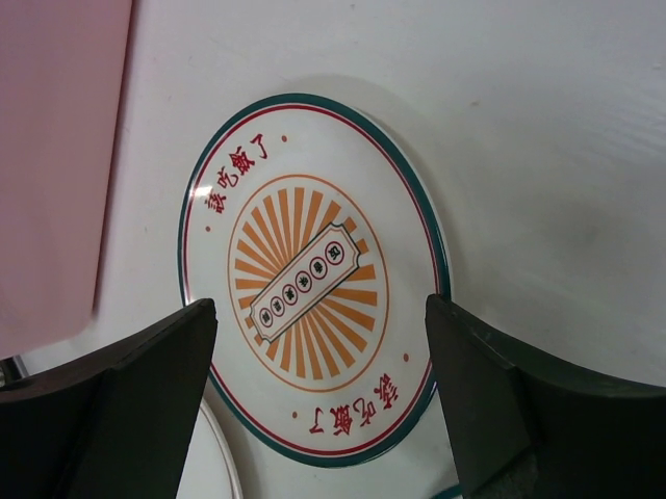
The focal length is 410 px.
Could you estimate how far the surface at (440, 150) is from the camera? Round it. 16 cm
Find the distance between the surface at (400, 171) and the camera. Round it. 17 cm
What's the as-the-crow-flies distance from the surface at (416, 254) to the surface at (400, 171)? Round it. 4 cm
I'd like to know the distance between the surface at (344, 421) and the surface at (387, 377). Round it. 4 cm
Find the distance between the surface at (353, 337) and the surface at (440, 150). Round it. 9 cm
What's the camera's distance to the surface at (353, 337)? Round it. 19 cm
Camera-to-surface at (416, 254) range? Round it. 17 cm
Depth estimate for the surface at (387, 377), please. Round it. 19 cm
